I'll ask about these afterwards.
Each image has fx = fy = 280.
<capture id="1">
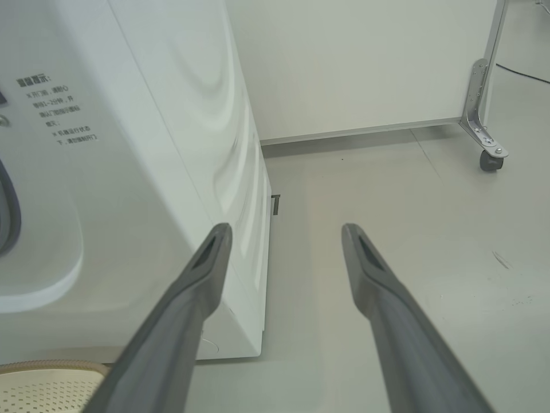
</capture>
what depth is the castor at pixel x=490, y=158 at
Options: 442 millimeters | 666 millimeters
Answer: 666 millimeters
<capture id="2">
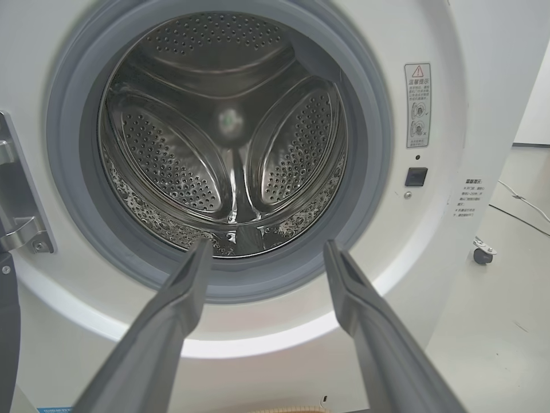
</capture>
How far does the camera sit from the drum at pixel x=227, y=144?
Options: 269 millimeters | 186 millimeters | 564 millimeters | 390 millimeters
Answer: 564 millimeters
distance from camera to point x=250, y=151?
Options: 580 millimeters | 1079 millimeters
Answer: 580 millimeters
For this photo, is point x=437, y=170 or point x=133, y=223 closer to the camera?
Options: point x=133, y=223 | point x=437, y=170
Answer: point x=437, y=170
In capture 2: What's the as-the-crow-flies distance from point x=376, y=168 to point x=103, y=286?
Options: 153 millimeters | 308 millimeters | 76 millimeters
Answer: 308 millimeters
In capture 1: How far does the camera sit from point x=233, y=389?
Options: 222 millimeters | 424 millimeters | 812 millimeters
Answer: 424 millimeters
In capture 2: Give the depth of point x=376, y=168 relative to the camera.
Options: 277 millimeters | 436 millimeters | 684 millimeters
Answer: 277 millimeters
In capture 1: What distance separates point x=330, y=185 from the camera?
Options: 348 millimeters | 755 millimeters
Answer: 755 millimeters
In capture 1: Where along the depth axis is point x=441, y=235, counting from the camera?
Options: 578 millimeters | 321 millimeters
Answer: 578 millimeters
